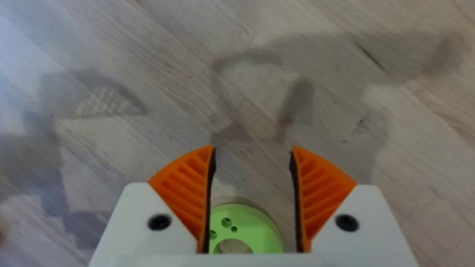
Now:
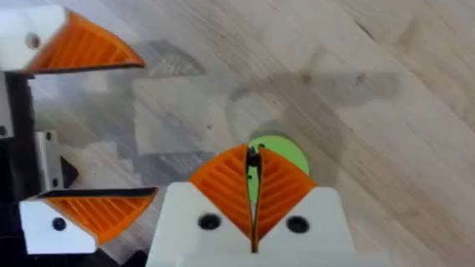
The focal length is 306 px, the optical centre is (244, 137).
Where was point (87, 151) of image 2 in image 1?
[7, 205]
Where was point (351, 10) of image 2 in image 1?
[350, 26]
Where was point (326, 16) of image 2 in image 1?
[313, 35]
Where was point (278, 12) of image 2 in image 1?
[245, 30]
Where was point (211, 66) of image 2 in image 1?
[156, 104]
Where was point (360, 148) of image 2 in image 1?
hidden
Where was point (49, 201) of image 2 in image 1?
out of view
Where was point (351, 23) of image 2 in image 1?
[350, 45]
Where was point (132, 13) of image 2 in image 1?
[47, 32]
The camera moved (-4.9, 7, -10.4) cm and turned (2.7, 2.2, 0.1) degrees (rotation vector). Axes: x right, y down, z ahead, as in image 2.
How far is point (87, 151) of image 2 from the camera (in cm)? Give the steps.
In image 1: (7, 205)
Lens distortion: small
Without the rotation = (7, 205) rotated by (-2.7, -2.2, -0.1) degrees = (-15, 223)
Shift in x = -15 - 87 = -102 px
Pixels from centre = -15 - 244 = -259 px
Depth = (focal length × move right - pixels from centre × move ahead) / shift = (306 × (-4.9) - (-259) × (-10.4)) / (-102) = (-1499.4 - 2693.6) / (-102) = -4193 / (-102) = 41.1 cm
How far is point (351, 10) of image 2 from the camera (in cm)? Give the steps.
In image 1: (350, 26)
Lens distortion: small
Without the rotation = (350, 26) rotated by (-2.7, -2.2, -0.1) degrees = (335, 43)
Shift in y = 43 - 10 = 33 px
Pixels from centre = 43 - 137 = -94 px
Depth = (focal length × move down - pixels from centre × move ahead) / shift = (306 × 7 - (-94) × (-10.4)) / 33 = (2142 - 977.6) / 33 = 1164.4 / 33 = 35.3 cm
